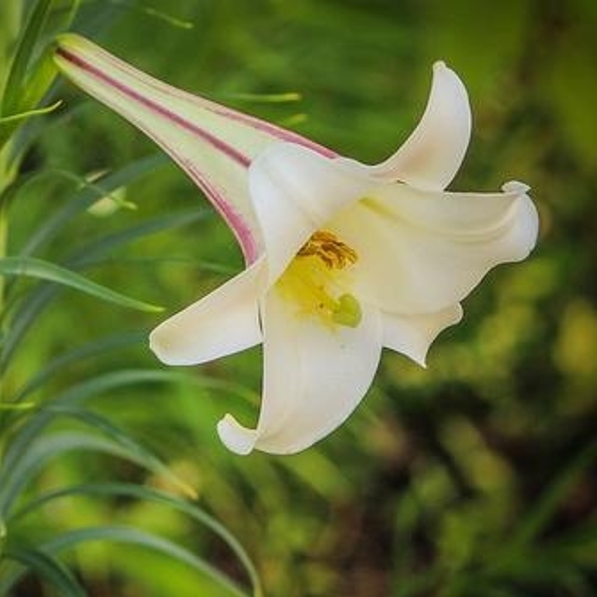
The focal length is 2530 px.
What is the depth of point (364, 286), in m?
0.799
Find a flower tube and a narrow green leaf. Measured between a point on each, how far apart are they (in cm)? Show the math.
Flower tube: at (319, 243), depth ≈ 80.0 cm
Narrow green leaf: at (54, 277), depth ≈ 77.9 cm
Difference in the image plane ≈ 8.5 cm
Depth difference = 80.0 − 77.9 = 2.1 cm
Straight-line distance = √(difference in the image plane² + depth difference²) = √(8.5² + 2.1²) = 8.8 cm
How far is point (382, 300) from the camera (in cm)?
79.3
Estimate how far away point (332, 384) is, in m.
0.764
